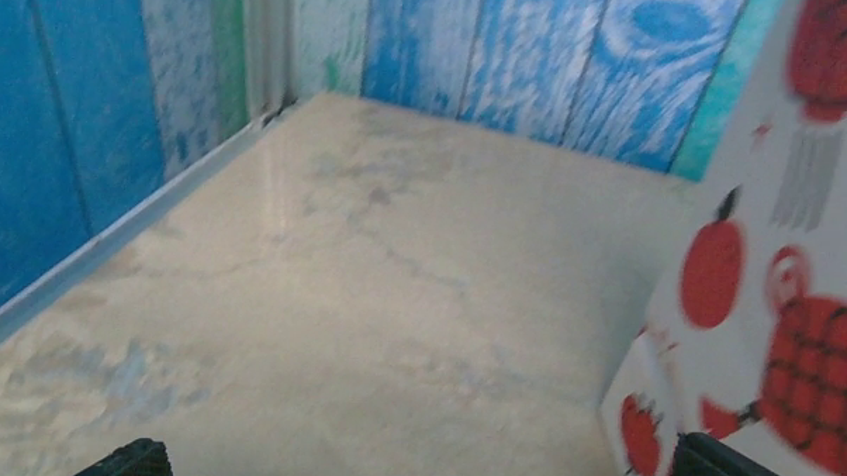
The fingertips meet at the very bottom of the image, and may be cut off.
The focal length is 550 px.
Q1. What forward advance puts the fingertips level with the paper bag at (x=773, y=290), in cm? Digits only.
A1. 4.9

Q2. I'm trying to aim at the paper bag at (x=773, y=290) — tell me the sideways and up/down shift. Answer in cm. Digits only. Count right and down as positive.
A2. (+8.7, -0.8)

